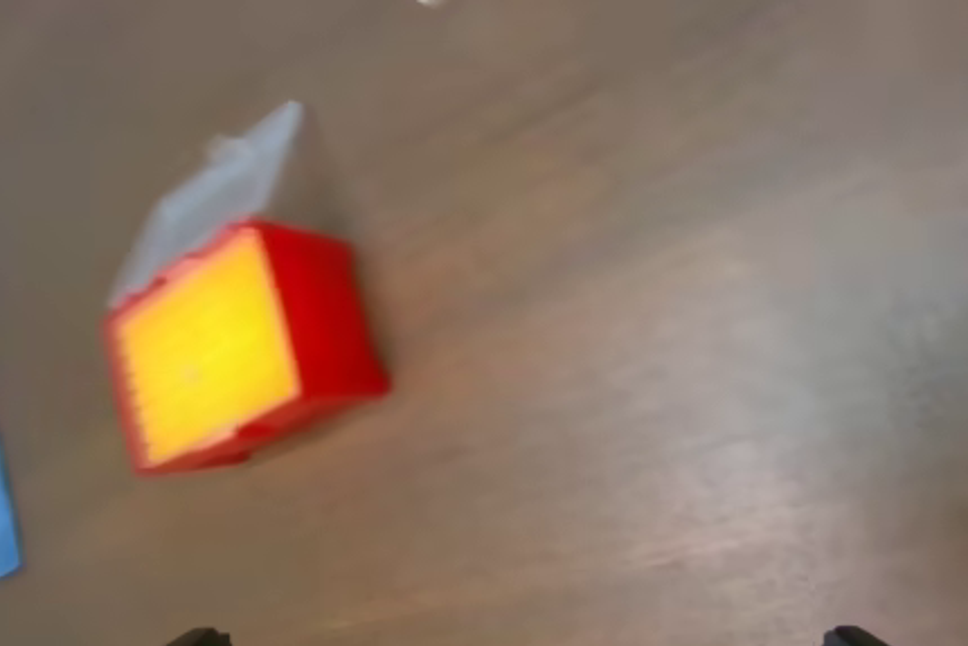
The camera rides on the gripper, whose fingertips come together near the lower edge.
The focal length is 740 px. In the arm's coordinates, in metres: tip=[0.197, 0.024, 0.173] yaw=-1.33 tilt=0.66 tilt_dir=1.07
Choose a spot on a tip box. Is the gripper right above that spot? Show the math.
Tip box: at (239, 345)
Spot straight below the gripper: (797, 468)
Offset right in the image ≈ -0.225 m
Offset up in the image ≈ 0.040 m
Image right, in the arm's axes = (cos(yaw), sin(yaw)) = (cos(-1.33), sin(-1.33)) = (0.238, -0.971)
Image up, in the arm's axes = (-sin(yaw), cos(yaw)) = (0.971, 0.238)
Move = offset right · image right + offset up · image up = -0.225 · (0.238, -0.971) + 0.040 · (0.971, 0.238) = (-0.015, 0.228) m
New position = tip + move = (0.197, 0.024) + (-0.015, 0.228) = (0.182, 0.252) m
Length of the move = √((-0.015)² + 0.228²) = 0.228 m
Lined up (within 0.02 m)? 0.228 ≥ 0.02, so no
